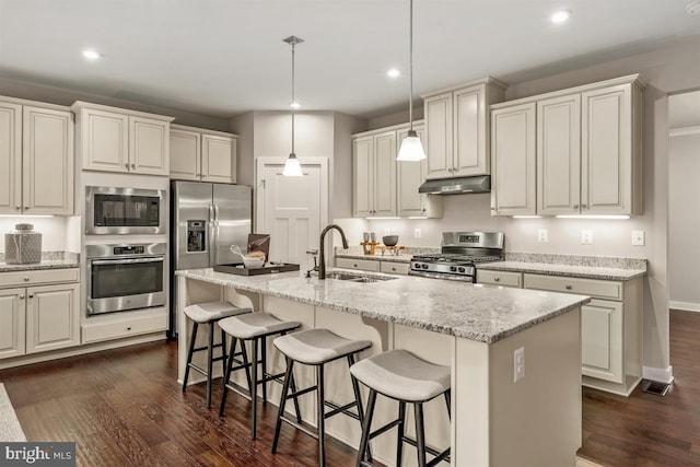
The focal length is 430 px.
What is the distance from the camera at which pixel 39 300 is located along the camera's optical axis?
3926 millimetres

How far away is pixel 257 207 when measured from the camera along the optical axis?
5.32 meters

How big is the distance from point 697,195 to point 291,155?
19.3ft

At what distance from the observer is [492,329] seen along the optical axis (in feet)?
5.04

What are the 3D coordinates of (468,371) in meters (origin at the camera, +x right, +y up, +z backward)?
(0.43, -0.50, -1.56)

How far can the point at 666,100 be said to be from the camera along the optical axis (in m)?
3.44

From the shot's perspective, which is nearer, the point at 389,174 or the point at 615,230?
the point at 615,230

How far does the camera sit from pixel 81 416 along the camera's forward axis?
111 inches

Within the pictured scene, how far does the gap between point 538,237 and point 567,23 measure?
1908mm

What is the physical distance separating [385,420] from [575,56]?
3276 millimetres

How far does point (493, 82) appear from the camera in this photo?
4.14m

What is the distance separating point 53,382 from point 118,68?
2.76 metres

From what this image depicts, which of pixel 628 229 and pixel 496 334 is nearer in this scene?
pixel 496 334

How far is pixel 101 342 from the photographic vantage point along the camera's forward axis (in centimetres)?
434

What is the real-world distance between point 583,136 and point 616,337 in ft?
5.31

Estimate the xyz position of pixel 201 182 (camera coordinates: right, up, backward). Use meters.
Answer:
(-1.82, 0.63, -5.25)

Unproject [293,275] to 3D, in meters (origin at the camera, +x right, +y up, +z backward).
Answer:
(-0.41, -0.30, -3.13)

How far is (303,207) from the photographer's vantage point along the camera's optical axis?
534 centimetres

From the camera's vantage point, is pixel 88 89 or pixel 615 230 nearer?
pixel 615 230

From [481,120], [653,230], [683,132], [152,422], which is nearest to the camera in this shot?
[152,422]

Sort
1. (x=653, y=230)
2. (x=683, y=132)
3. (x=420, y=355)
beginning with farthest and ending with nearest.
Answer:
(x=683, y=132) → (x=653, y=230) → (x=420, y=355)

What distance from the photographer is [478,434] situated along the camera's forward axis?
5.02 feet

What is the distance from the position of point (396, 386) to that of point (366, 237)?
3.74 m
